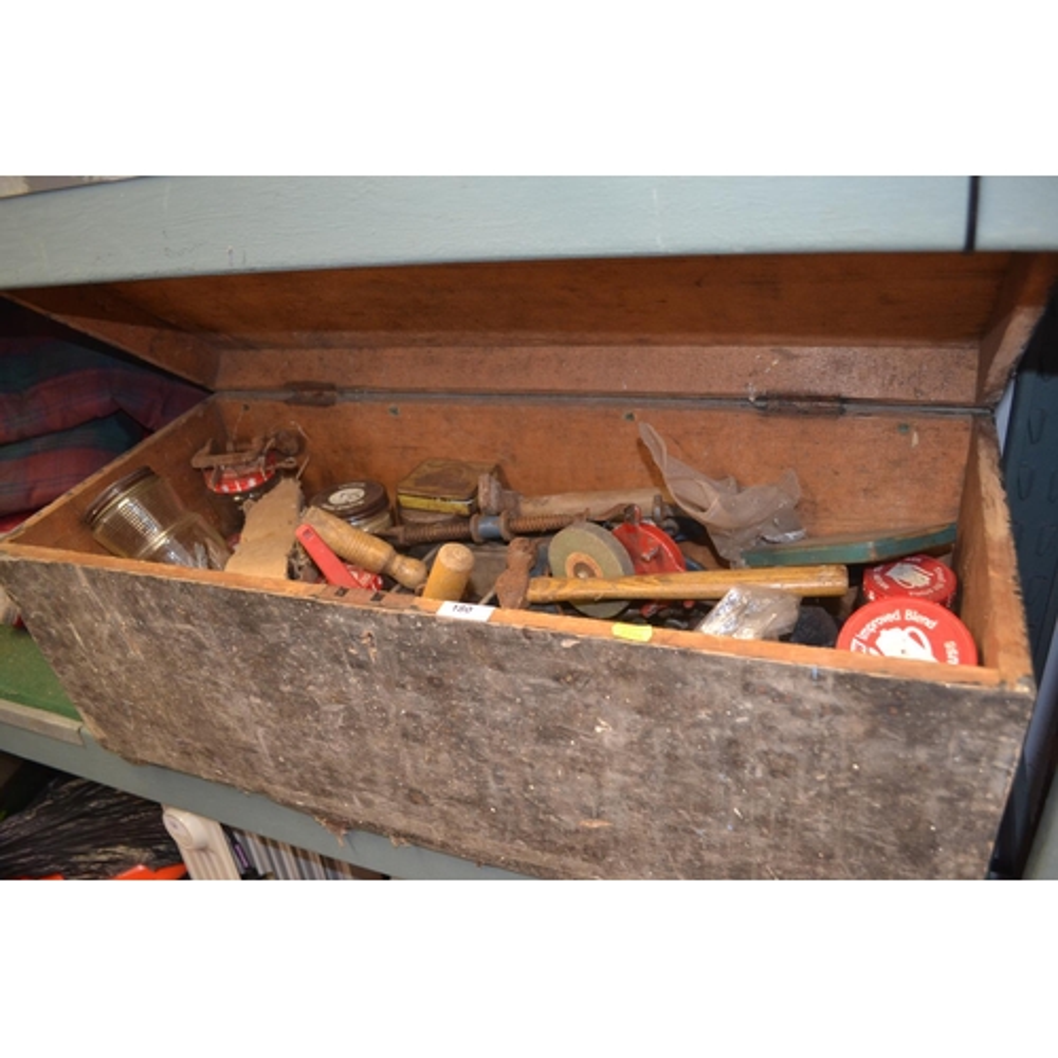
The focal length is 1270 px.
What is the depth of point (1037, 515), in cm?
107.3
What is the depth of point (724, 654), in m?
0.772
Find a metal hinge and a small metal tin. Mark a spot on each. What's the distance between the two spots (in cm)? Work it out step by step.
Metal hinge: pixel (798, 405), depth ~ 104.4 cm
Small metal tin: pixel (908, 631), depth ~ 83.8 cm
Offset in the image plane ~ 17.2 cm
Depth offset = 104.4 - 83.8 = 20.6 cm
Distance = sqrt(offset in the image plane**2 + depth offset**2) = sqrt(17.2**2 + 20.6**2) = 26.8 cm
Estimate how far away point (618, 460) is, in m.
1.150
